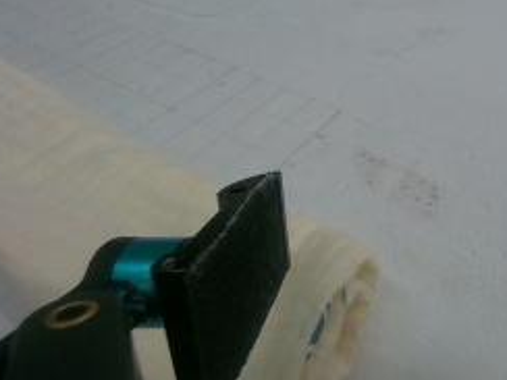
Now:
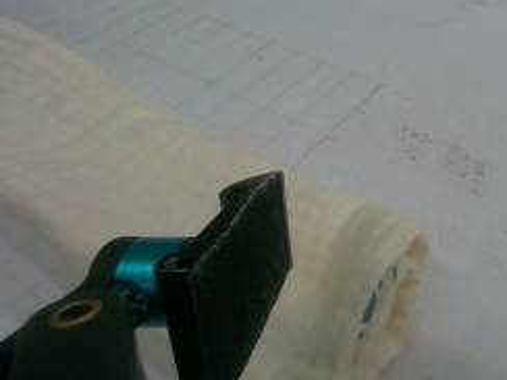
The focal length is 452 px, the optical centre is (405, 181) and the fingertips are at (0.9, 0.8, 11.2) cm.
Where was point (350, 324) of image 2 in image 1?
[298, 346]
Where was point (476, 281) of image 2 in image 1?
[427, 301]
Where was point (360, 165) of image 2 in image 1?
[318, 189]
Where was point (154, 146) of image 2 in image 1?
[110, 172]
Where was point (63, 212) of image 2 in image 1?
[12, 240]
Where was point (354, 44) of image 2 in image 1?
[316, 71]
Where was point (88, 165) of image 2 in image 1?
[41, 191]
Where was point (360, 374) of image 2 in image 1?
out of view
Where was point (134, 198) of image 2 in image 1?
[87, 224]
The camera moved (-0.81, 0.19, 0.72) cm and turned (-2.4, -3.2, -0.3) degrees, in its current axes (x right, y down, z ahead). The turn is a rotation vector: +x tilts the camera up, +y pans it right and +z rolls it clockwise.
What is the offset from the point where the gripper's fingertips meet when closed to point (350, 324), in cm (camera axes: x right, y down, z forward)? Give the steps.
Match in image 1: (298, 346)
Lens distortion: small
With the camera's turn undone = (298, 346) rotated by (2.4, 3.2, 0.3) degrees = (325, 323)
Disparity in x = 325 − 350 = -25 px
Pixels from centre = 325 − 405 = -80 px
Depth = (focal length × move right − pixels from centre × move ahead) ÷ disparity = (452 × (-0.81) − (-80) × 0.72) ÷ (-25) = (-366.12 − (-57.6)) ÷ (-25) = -308.52 ÷ (-25) = 12.3 cm
Right of the camera = (x − centre x) × depth ÷ focal length = (350 − 405) × 12.3 ÷ 452 = -1.5 cm
Down from the camera = (y − centre y) × depth ÷ focal length = (324 − 181) × 12.3 ÷ 452 = 3.9 cm
Offset = (right, down, depth) − fingertips = (-1.5, 3.9, 12.3) − (0.9, 0.8, 11.2) = (-2.4, 3.1, 1.1) cm
Is that point where the fingertips would close? no
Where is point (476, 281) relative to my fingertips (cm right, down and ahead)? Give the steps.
Match in image 1: (427, 301)
Lens distortion: small
With the camera's turn undone = (427, 301) rotated by (2.4, 3.2, 0.3) degrees = (451, 282)
Disparity in x = 451 − 476 = -25 px
Pixels from centre = 451 − 405 = 46 px
Depth = (focal length × move right − pixels from centre × move ahead) ÷ disparity = (452 × (-0.81) − 46 × 0.72) ÷ (-25) = (-366.12 − 33.12) ÷ (-25) = -399.24 ÷ (-25) = 16.0 cm
Right of the camera = (x − centre x) × depth ÷ focal length = (476 − 405) × 16.0 ÷ 452 = 2.5 cm
Down from the camera = (y − centre y) × depth ÷ focal length = (281 − 181) × 16.0 ÷ 452 = 3.5 cm
Offset = (right, down, depth) − fingertips = (2.5, 3.5, 16.0) − (0.9, 0.8, 11.2) = (1.6, 2.7, 4.8) cm
Is that point where the fingertips would close? no
